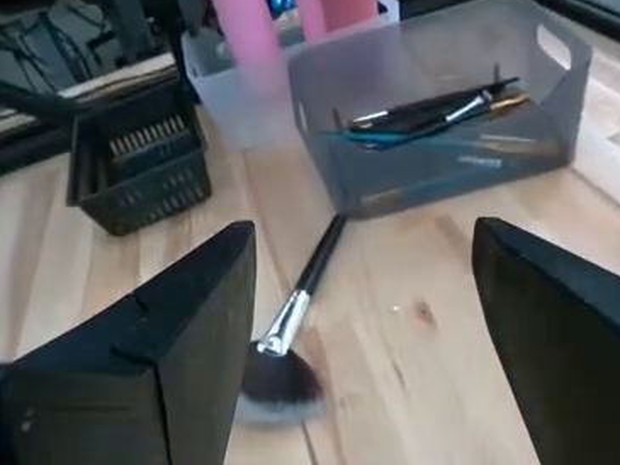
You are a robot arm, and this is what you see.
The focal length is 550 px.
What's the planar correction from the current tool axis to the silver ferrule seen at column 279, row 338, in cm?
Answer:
Go 3.8 centimetres left and 15.6 centimetres down.
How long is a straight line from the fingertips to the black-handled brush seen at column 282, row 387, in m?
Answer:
I'd put it at 0.221 metres.
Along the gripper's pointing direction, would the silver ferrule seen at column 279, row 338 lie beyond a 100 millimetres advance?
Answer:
yes
